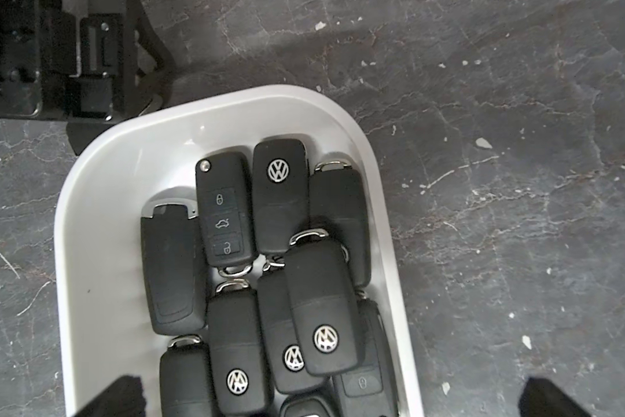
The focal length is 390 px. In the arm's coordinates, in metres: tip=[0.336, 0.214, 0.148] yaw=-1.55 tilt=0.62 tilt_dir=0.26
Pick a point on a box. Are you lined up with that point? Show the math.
Box: pixel (92, 208)
Spot straight below the gripper: (378, 299)
Offset right in the picture ~ -0.150 m
Offset up in the picture ~ 0.046 m
Picture right, in the arm's axes = (cos(yaw), sin(yaw)) = (cos(-1.55), sin(-1.55)) = (0.021, -1.000)
Picture up, in the arm's axes = (-sin(yaw), cos(yaw)) = (1.000, 0.021)
Move = offset right * picture right + offset up * picture up = -0.150 * (0.021, -1.000) + 0.046 * (1.000, 0.021) = (0.043, 0.151) m
Goal = tip + move = (0.336, 0.214) + (0.043, 0.151) = (0.379, 0.365) m
Length of the move = sqrt(0.043**2 + 0.151**2) = 0.157 m
Lined up (within 0.02 m)? 0.157 >= 0.02, so no
